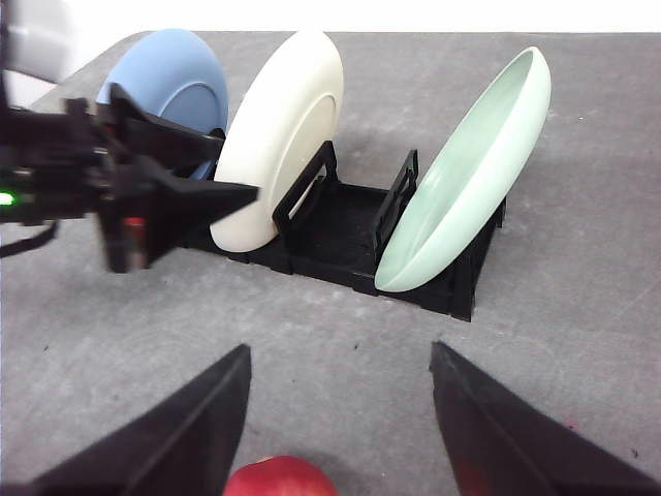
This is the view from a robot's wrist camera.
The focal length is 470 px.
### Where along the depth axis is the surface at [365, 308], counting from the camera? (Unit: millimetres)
394 millimetres.

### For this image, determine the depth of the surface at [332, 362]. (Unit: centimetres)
36.7 centimetres.

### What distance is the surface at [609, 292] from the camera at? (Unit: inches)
14.1 inches.

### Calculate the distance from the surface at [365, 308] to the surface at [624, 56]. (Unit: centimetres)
45.8 centimetres.

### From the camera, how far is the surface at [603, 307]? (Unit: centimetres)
35.2 centimetres.

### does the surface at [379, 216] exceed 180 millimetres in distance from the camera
Yes.

